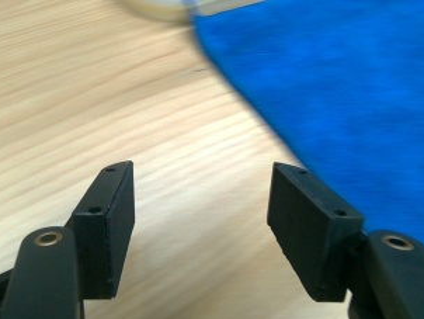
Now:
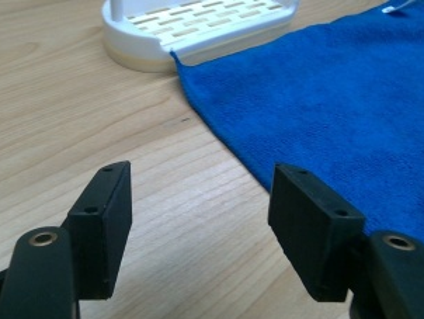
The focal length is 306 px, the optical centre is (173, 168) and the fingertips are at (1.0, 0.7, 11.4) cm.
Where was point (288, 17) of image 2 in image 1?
out of view
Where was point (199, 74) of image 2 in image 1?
[215, 24]
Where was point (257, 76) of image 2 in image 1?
[276, 28]
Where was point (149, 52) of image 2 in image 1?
[162, 1]
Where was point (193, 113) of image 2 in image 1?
[208, 63]
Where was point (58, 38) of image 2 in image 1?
out of view
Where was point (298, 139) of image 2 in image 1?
[316, 92]
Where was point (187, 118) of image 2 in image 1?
[200, 69]
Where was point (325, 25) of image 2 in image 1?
out of view
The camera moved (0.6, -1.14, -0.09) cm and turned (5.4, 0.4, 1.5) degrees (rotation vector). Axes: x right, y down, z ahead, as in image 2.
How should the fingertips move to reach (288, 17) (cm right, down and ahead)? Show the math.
Match in image 1: out of view, so can't triangulate
Depth by eye ≈ 23.9 cm
Right of the camera ≈ 9.1 cm
Down from the camera ≈ -11.9 cm
Offset = (right, down, depth) − fingertips = (9.1, -11.9, 23.9) − (1.0, 0.7, 11.4) = (8.1, -12.6, 12.5) cm
Between the fingers? no
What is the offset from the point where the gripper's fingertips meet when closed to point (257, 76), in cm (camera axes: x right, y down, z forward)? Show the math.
Match in image 1: (276, 28)
Lens distortion: small
Without the rotation = (276, 28) rotated by (-5.4, -0.4, -1.5) degrees = (267, 59)
Disparity in y = 59 − 76 = -17 px
Pixels from centre = 59 − 168 = -109 px
Depth = (focal length × move down − pixels from centre × move ahead) / disparity = (306 × (-1.14) − (-109) × (-0.09)) / (-17) = (-348.84 − 9.81) / (-17) = -358.65 / (-17) = 21.1 cm
Right of the camera = (x − centre x) × depth / focal length = (257 − 173) × 21.1 / 306 = 5.8 cm
Down from the camera = (y − centre y) × depth / focal length = (76 − 168) × 21.1 / 306 = -6.3 cm
Offset = (right, down, depth) − fingertips = (5.8, -6.3, 21.1) − (1.0, 0.7, 11.4) = (4.8, -7.0, 9.7) cm
Between the fingers? no
